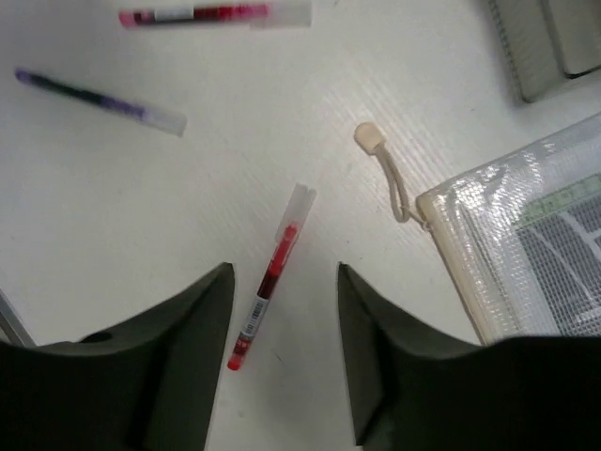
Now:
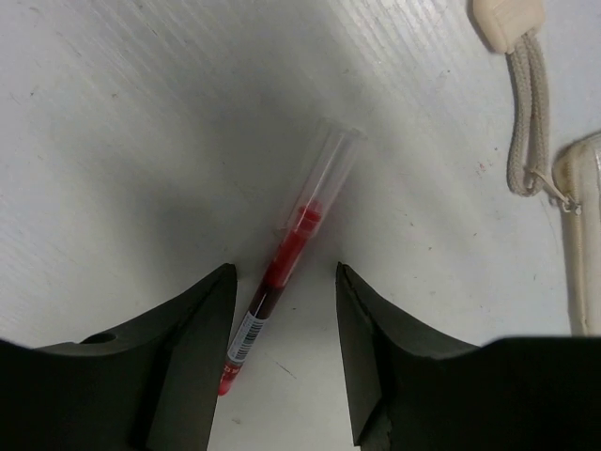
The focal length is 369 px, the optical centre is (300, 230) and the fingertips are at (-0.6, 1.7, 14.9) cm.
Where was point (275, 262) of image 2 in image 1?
[273, 258]
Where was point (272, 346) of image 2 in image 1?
[269, 330]
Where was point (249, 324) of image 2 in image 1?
[255, 302]
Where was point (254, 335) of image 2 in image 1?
[259, 312]
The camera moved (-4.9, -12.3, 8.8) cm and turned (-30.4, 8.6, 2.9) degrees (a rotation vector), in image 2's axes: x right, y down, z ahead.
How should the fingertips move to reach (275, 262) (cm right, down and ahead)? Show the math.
Same point in image 1: (273, 258)
Lens distortion: small
Corrected for the turn = (273, 258) rotated by (30.4, -8.6, -2.9) degrees = (205, 51)
Parallax in y = 51 - 262 = -211 px
Pixels from centre = 51 - 230 = -179 px
Depth = (focal length × move down - pixels from centre × move ahead) / parallax = (369 × (-12.3) - (-179) × 8.8) / (-211) = (-4538.7 - (-1575.2)) / (-211) = -2963.5 / (-211) = 14.0 cm
Right of the camera = (x - centre x) × depth / focal length = (275 - 300) × 14.0 / 369 = -0.9 cm
Down from the camera = (y - centre y) × depth / focal length = (262 - 230) × 14.0 / 369 = 1.2 cm
From the fingertips = (right, down, depth) - fingertips = (-0.9, 1.2, 14.0) - (-0.6, 1.7, 14.9) = (-0.3, -0.5, -0.9) cm
Between the fingers? maybe
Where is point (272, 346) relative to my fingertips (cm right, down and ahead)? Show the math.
Same point in image 1: (269, 330)
Lens distortion: small
Corrected for the turn = (269, 330) rotated by (30.4, -8.6, -2.9) degrees = (211, 132)
Parallax in y = 132 - 346 = -214 px
Pixels from centre = 132 - 230 = -98 px
Depth = (focal length × move down - pixels from centre × move ahead) / parallax = (369 × (-12.3) - (-98) × 8.8) / (-214) = (-4538.7 - (-862.4)) / (-214) = -3676.3 / (-214) = 17.2 cm
Right of the camera = (x - centre x) × depth / focal length = (272 - 300) × 17.2 / 369 = -1.3 cm
Down from the camera = (y - centre y) × depth / focal length = (346 - 230) × 17.2 / 369 = 5.4 cm
From the fingertips = (right, down, depth) - fingertips = (-1.3, 5.4, 17.2) - (-0.6, 1.7, 14.9) = (-0.7, 3.7, 2.3) cm
Between the fingers? no
